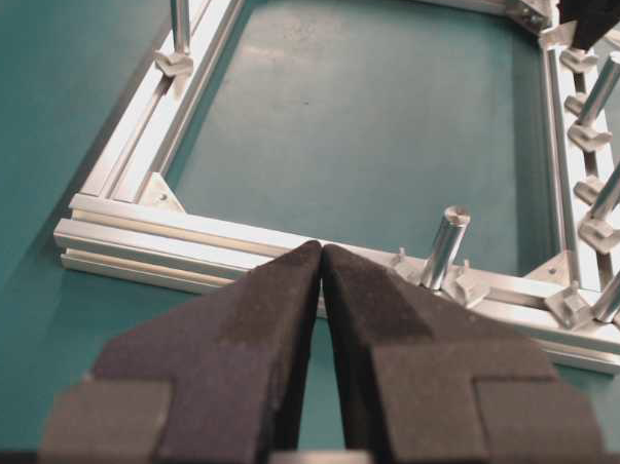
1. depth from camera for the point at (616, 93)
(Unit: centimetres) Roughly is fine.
51 cm
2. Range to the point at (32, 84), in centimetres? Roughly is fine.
45 cm
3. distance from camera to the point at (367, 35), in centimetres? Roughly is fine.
53 cm
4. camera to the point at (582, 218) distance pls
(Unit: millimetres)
386 mm
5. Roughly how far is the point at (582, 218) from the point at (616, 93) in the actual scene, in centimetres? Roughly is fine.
18 cm
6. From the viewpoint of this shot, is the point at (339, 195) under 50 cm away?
yes
